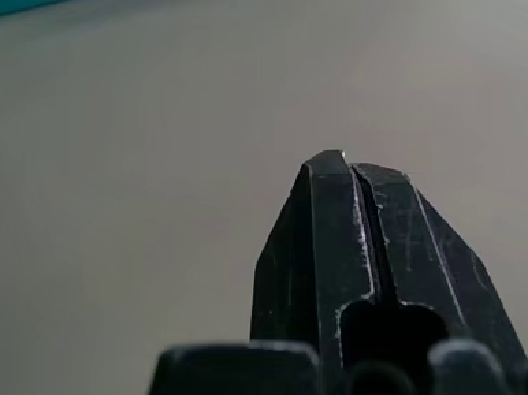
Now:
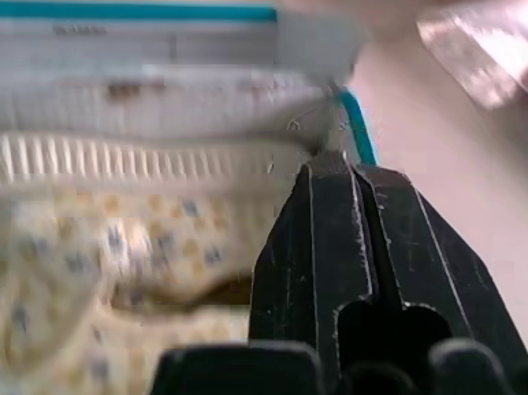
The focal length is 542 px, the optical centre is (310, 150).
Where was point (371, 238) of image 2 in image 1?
on the gripper
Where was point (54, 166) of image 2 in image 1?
out of view
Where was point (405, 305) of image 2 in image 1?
on the gripper
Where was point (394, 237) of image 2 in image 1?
on the gripper
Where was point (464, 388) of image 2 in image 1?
on the gripper
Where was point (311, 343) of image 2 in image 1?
on the gripper
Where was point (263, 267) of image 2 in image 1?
on the gripper
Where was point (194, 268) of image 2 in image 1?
out of view
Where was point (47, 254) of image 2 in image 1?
out of view
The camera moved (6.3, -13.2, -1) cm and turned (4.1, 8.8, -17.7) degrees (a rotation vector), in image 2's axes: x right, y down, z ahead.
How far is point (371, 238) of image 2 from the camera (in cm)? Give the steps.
In image 1: it moves with the camera, so can't triangulate
Depth ≈ 7.3 cm
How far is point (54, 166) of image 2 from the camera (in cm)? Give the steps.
In image 1: out of view, so can't triangulate
Depth ≈ 17.9 cm
